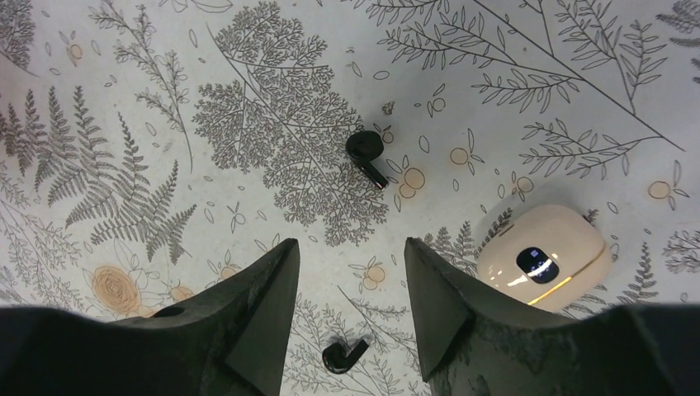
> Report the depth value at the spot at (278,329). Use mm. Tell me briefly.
Maybe 111 millimeters.
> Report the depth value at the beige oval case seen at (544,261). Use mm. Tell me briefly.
Maybe 155 millimeters.
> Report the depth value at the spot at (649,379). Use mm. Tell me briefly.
Maybe 31 millimeters.
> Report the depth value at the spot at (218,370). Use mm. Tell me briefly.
Maybe 64 millimeters.
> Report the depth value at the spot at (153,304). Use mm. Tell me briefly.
Maybe 251 millimeters.
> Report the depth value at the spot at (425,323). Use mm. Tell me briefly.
Maybe 109 millimeters.
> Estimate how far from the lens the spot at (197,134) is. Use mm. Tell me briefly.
Maybe 200 millimeters.
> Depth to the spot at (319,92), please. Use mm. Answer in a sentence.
That's 178 millimeters.
